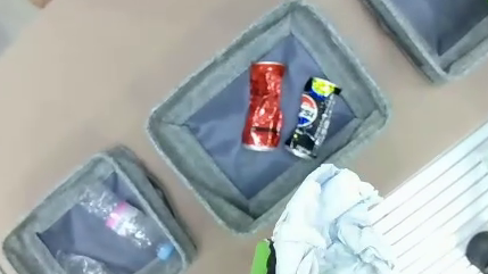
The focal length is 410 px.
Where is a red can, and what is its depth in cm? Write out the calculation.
Position in the image: (261, 137)
Edges: (259, 151), (270, 61)
Span in the image = sqrt((270 - 259)^2 + (151 - 61)^2) = 91 px
Real span ≈ 12.5 cm
Depth = focal length * real span / span in the image = 410 * 12.5 / 91 = 56.3 cm
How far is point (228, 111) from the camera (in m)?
0.615
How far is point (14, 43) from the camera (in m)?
0.622
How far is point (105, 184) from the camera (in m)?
0.637
